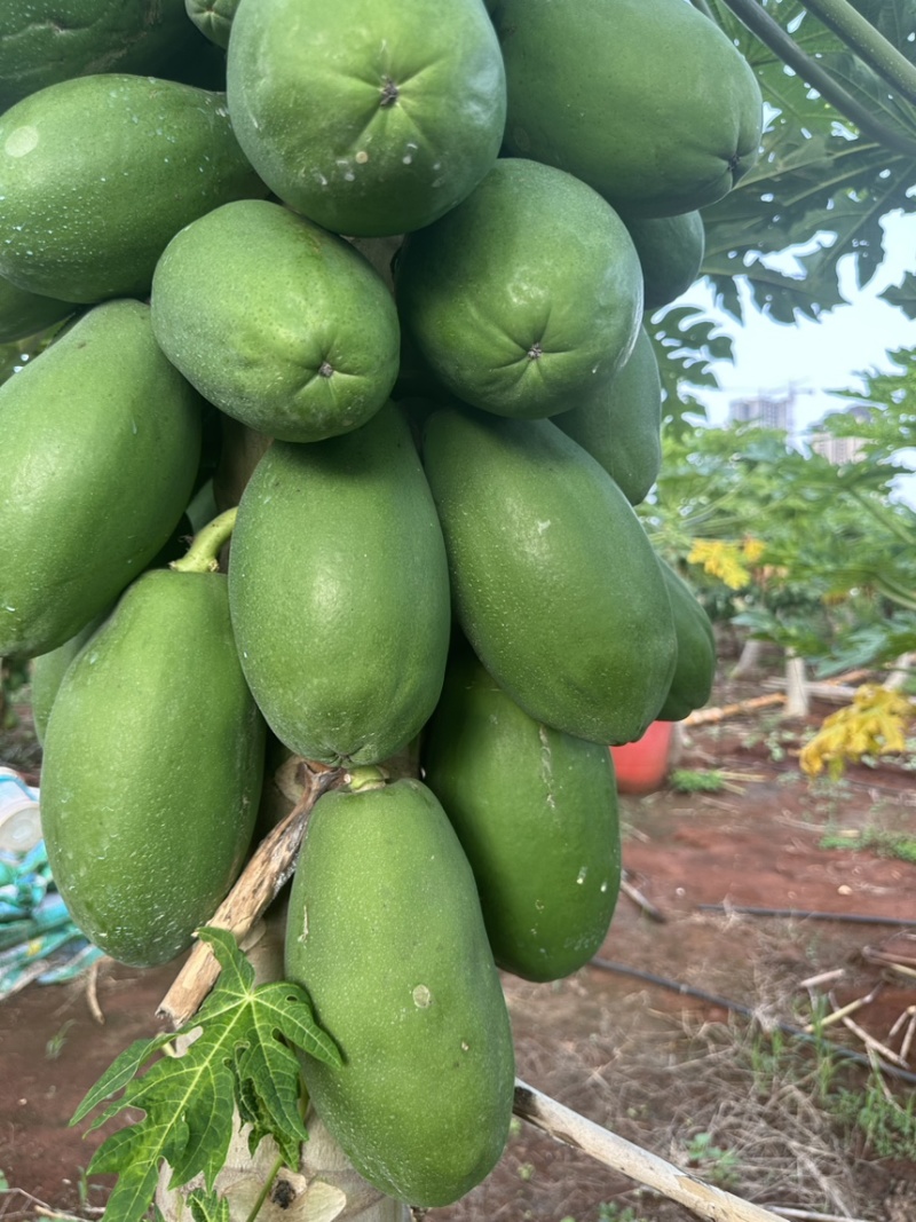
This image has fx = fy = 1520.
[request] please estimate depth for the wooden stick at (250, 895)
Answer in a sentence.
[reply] From where the picture was taken, the wooden stick at (250, 895) is about 78.5 centimetres away.
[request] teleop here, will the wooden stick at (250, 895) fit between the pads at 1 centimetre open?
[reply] No.
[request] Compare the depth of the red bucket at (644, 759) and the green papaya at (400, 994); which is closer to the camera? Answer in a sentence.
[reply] In this photo, of the red bucket at (644, 759) and the green papaya at (400, 994), the one closer to the camera is the green papaya.
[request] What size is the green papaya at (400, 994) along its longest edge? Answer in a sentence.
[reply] The estimated length of the green papaya at (400, 994) is 21.6 centimetres.
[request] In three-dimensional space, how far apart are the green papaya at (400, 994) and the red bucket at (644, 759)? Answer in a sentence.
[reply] From the green papaya at (400, 994) to the red bucket at (644, 759) it is 329.9 centimetres.
